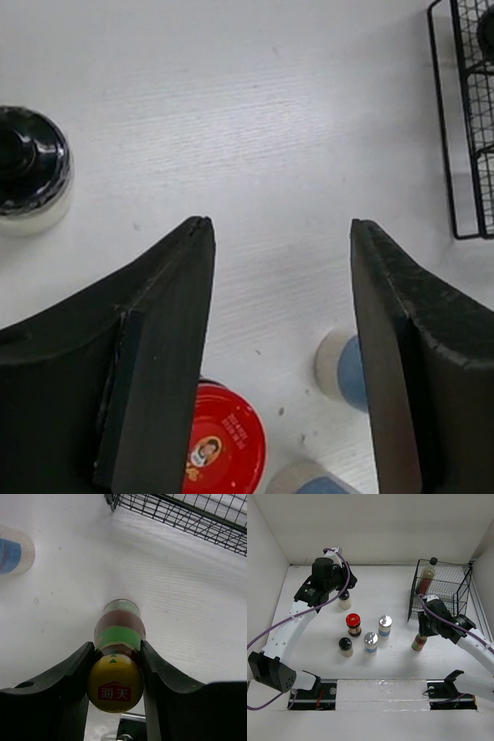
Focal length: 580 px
[INFO] the red-lidded jar at pixel [215, 454] left or right of hand: left
